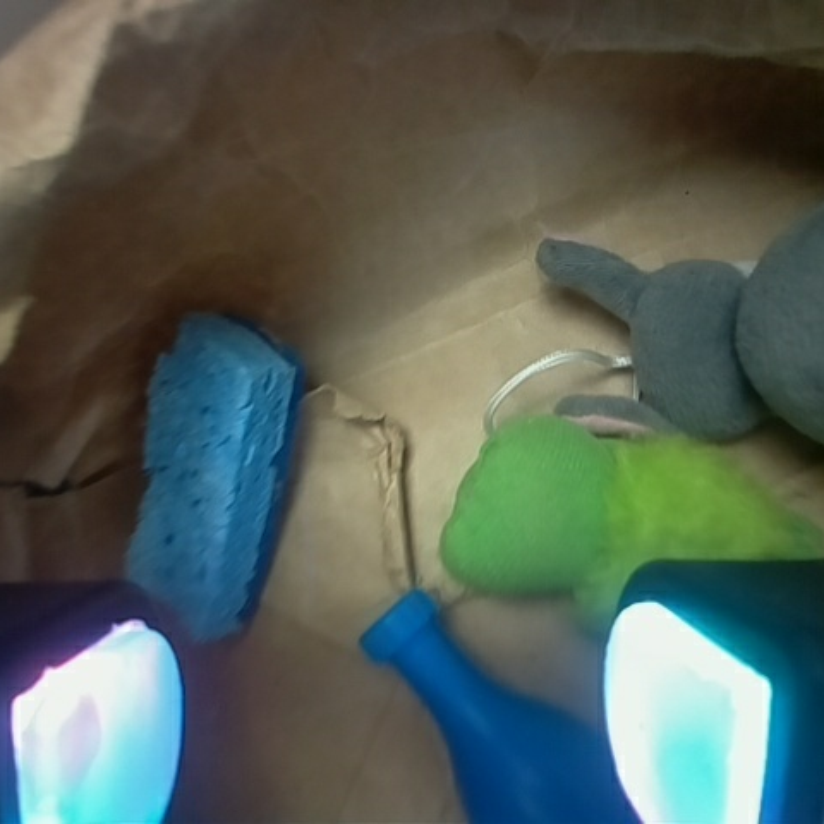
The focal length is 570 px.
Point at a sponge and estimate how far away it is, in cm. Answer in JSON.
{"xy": [225, 390], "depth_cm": 12.5}
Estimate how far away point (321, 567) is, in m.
0.14
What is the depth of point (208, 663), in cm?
14.0
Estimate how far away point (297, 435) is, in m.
0.15
